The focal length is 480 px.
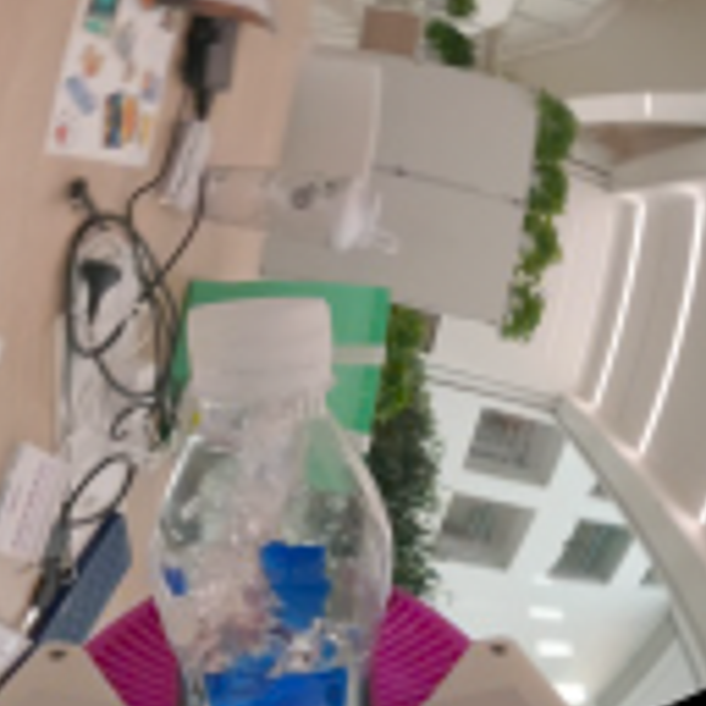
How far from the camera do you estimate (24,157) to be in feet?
0.798

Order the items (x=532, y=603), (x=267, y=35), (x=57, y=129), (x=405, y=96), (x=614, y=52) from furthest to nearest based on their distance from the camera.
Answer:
(x=532, y=603)
(x=614, y=52)
(x=405, y=96)
(x=267, y=35)
(x=57, y=129)

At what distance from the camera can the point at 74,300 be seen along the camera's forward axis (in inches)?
13.32

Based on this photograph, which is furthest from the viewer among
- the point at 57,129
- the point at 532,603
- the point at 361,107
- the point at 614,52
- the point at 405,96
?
the point at 532,603

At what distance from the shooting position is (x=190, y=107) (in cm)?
46.2

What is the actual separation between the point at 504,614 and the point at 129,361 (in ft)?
20.363

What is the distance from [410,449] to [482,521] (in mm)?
2903

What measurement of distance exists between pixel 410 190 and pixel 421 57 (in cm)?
96.5

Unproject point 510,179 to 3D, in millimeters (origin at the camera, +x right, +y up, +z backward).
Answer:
(978, 1056, -2691)

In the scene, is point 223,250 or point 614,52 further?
point 614,52

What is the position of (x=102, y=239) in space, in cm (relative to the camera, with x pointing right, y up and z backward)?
(-21.0, 10.1, -36.3)

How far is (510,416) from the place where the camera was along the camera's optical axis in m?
7.387

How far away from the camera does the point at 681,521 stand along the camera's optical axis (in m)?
3.958

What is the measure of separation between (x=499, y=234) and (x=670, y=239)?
4971mm

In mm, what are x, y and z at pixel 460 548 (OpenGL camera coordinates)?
(1588, -2705, -6301)

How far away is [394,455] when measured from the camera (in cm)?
450.7

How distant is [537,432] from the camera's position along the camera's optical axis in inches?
286.51

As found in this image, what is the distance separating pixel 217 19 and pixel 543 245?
9.400 ft

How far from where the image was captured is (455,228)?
2790 millimetres

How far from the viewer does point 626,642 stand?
4.664 m

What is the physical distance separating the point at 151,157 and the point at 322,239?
20.9 cm

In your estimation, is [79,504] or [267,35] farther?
[267,35]

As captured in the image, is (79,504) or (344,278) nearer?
(79,504)
